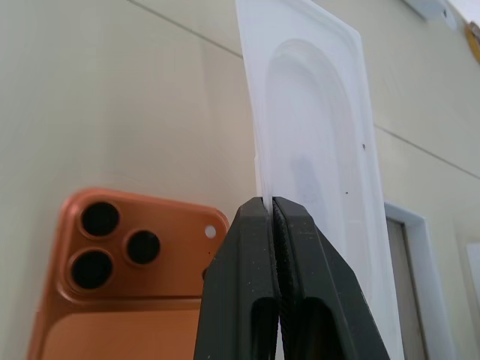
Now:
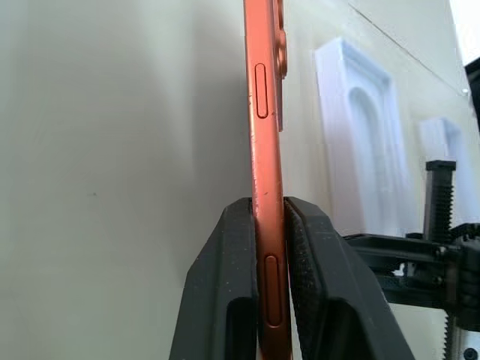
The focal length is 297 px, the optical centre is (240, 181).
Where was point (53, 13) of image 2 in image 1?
[79, 158]
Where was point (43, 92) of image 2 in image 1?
[54, 230]
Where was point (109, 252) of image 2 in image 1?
out of view
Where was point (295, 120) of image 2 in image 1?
hidden
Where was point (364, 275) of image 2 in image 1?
on the gripper
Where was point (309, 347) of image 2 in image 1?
on the gripper
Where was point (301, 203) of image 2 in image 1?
on the gripper
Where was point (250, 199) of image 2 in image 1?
on the gripper
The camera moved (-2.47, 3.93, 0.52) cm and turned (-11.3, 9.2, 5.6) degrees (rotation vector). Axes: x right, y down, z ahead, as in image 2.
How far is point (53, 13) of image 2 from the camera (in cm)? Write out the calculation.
Match in image 1: (79, 158)
Lens distortion: small
Without the rotation = (79, 158) rotated by (11.3, -9.2, -5.6) degrees = (-1, 112)
Parallax in y = 112 − 13 = 99 px
Pixels from centre = 112 − 181 = -69 px
Depth = (focal length × move down − pixels from centre × move ahead) ÷ parallax = (297 × 3.93 − (-69) × 0.52) ÷ 99 = (1167.21 − (-35.88)) ÷ 99 = 1203.09 ÷ 99 = 12.2 cm
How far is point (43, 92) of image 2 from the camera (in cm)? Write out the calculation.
Match in image 1: (54, 230)
Lens distortion: small
Without the rotation = (54, 230) rotated by (11.3, -9.2, -5.6) degrees = (-12, 196)
Parallax in y = 196 − 92 = 104 px
Pixels from centre = 196 − 181 = 15 px
Depth = (focal length × move down − pixels from centre × move ahead) ÷ parallax = (297 × 3.93 − 15 × 0.52) ÷ 104 = (1167.21 − 7.8) ÷ 104 = 1159.41 ÷ 104 = 11.1 cm
